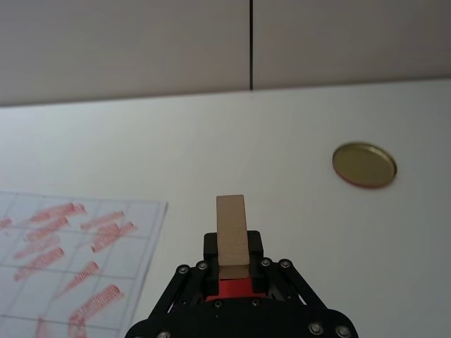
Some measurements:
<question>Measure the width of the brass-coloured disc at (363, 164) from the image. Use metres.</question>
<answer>Just about 0.068 m.</answer>
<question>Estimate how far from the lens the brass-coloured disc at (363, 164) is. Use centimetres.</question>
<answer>31.2 cm, roughly.</answer>
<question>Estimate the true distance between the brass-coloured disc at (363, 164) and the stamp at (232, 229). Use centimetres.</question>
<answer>21.5 cm</answer>
